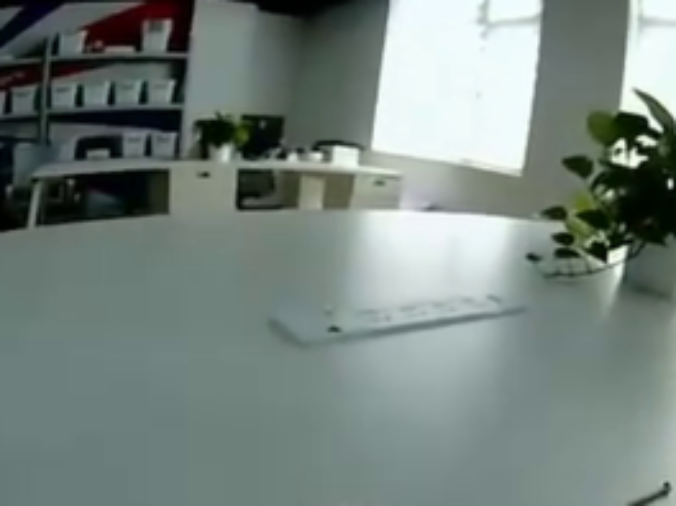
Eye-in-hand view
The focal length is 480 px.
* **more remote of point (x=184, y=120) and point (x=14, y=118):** point (x=184, y=120)
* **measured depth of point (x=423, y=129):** 3.78 meters
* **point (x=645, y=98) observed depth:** 0.70 meters
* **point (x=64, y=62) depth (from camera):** 4.06 meters
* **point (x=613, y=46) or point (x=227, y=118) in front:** point (x=613, y=46)
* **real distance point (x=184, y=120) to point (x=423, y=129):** 2.52 meters
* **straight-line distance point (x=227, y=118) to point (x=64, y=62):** 2.48 meters
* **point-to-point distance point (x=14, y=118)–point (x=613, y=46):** 4.95 meters
